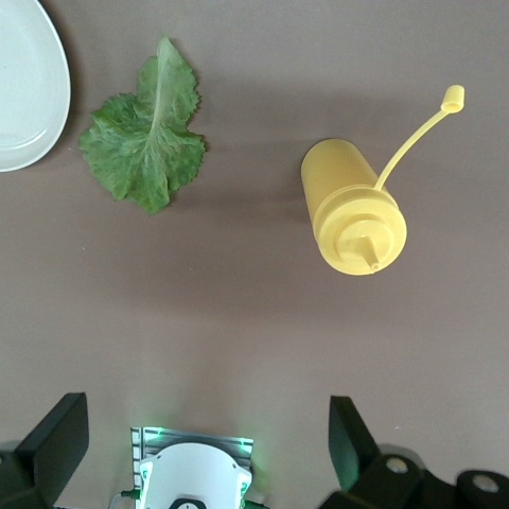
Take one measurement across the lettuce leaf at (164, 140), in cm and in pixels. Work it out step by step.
Real span ~ 10.9 cm
Opposite edges: (117, 96), (197, 171)
Span in pixels = sqrt((197 - 117)**2 + (171 - 96)**2) = 110 px
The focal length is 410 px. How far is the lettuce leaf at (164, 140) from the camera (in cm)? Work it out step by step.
Depth = focal length * real span / span in pixels = 410 * 10.9 / 110 = 40.6 cm
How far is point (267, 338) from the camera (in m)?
0.549
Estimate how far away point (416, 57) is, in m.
0.376
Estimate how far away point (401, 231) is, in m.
0.285
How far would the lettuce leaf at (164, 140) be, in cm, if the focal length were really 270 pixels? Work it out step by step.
Depth = focal length * real span / span in pixels = 270 * 10.9 / 110 = 26.8 cm
